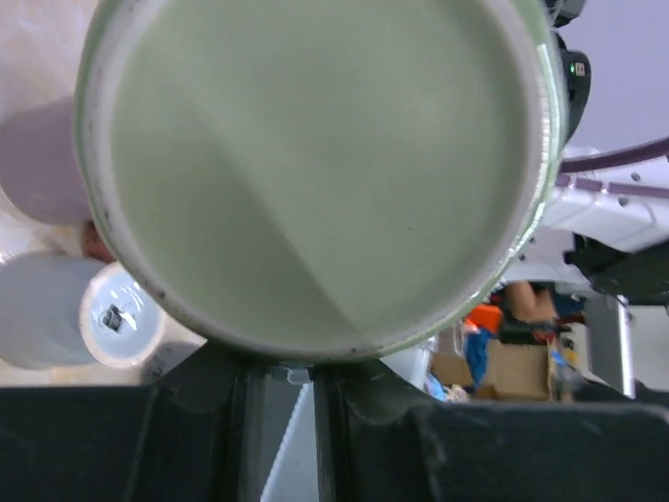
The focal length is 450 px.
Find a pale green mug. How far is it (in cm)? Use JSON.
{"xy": [321, 138], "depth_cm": 7.9}
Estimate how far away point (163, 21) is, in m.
0.073
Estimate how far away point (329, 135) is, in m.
0.079
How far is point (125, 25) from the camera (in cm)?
7.3
